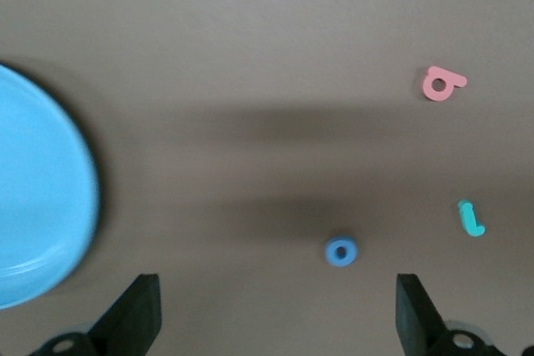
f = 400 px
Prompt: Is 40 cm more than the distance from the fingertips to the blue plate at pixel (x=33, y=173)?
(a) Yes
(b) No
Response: (a) Yes

